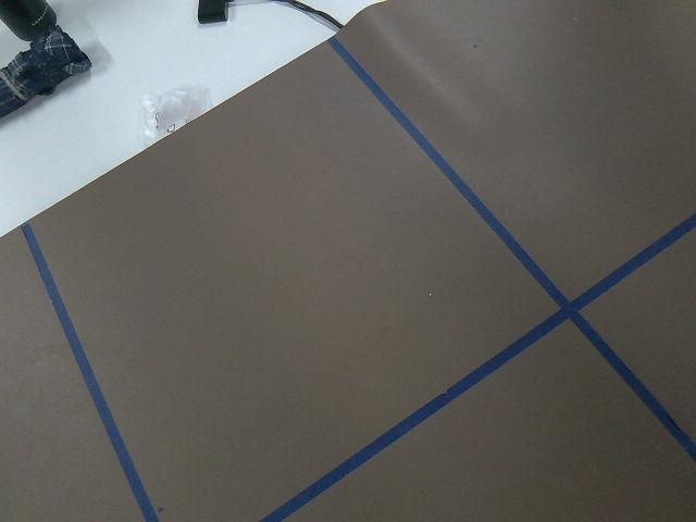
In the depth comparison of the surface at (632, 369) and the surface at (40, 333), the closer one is the surface at (632, 369).
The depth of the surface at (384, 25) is 58.4 cm.
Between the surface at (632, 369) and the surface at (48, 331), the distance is 54.6 cm.
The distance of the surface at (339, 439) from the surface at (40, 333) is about 31.8 cm.
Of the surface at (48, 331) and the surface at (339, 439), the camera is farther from the surface at (48, 331).
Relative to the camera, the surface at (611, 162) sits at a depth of 49.3 cm.
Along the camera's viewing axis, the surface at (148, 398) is 46.8 cm out.
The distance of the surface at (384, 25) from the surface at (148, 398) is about 47.5 cm.
